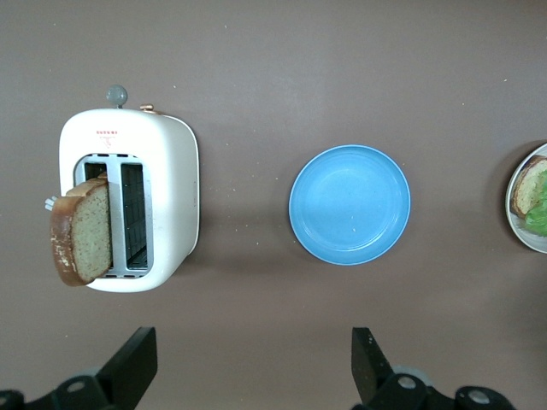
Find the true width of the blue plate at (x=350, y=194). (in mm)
198 millimetres
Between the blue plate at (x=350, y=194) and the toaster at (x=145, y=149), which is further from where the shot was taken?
The blue plate
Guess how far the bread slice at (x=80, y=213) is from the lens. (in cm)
33.2 centimetres
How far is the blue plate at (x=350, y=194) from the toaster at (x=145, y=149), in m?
0.326 metres
